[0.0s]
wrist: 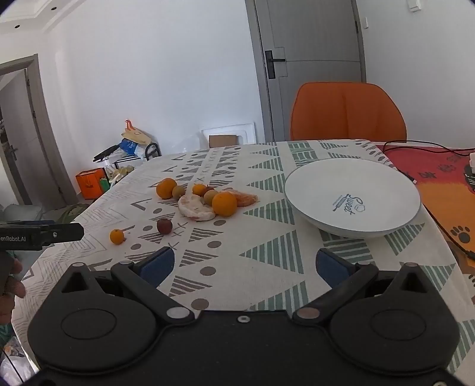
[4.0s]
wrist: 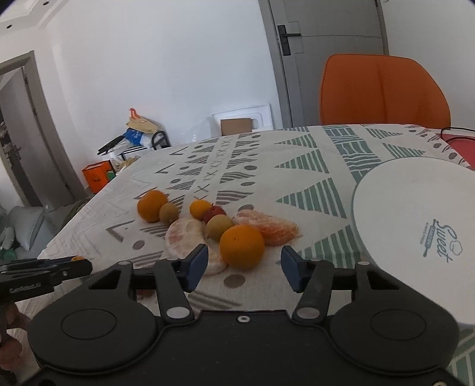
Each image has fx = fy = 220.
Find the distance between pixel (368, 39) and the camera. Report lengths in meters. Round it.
1.08 meters

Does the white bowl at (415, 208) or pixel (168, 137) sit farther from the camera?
pixel (168, 137)

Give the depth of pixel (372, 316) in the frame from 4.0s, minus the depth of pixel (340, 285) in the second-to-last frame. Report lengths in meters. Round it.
-0.02 meters

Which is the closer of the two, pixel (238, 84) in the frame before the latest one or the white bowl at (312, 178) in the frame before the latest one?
the white bowl at (312, 178) in the frame before the latest one

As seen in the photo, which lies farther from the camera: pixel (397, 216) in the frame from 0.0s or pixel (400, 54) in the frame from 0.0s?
pixel (400, 54) in the frame from 0.0s

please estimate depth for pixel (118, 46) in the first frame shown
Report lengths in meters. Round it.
1.48 meters

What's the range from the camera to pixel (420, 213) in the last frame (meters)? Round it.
0.17 meters

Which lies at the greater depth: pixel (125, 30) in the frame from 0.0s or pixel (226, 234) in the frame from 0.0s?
pixel (125, 30) in the frame from 0.0s

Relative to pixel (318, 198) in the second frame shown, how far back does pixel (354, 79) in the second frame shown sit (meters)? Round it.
0.31 meters

